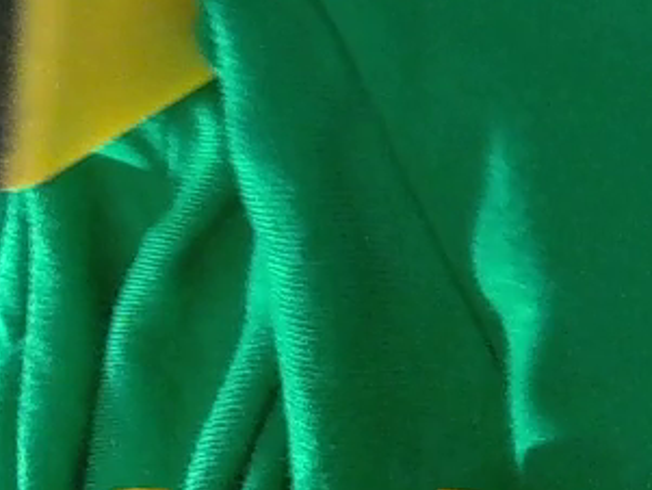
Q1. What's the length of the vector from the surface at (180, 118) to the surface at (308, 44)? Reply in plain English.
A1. Straight-line distance, the surface at (180, 118) to the surface at (308, 44): 27 millimetres.

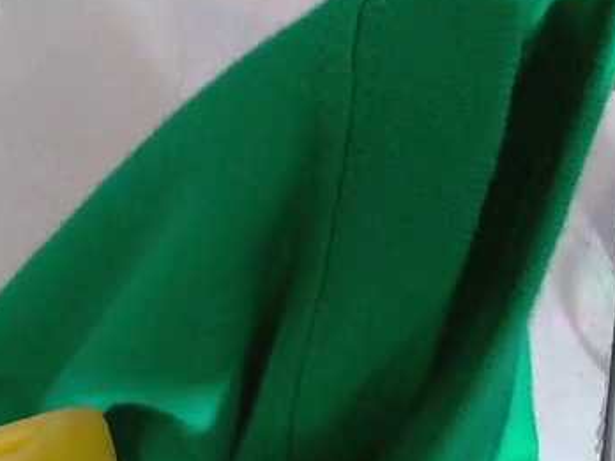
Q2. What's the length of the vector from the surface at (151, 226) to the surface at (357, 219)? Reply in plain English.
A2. Straight-line distance, the surface at (151, 226) to the surface at (357, 219): 27 millimetres.

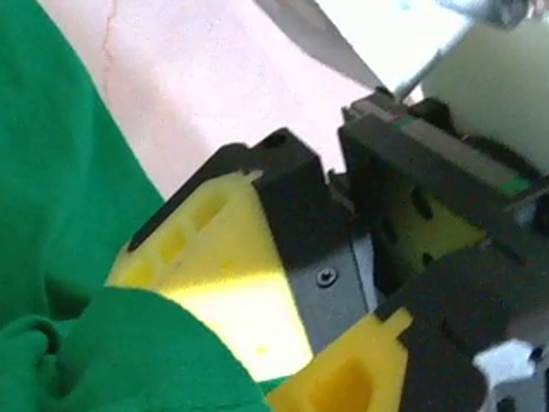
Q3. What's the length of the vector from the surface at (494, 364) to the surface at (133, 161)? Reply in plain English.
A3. Straight-line distance, the surface at (494, 364) to the surface at (133, 161): 247 millimetres.

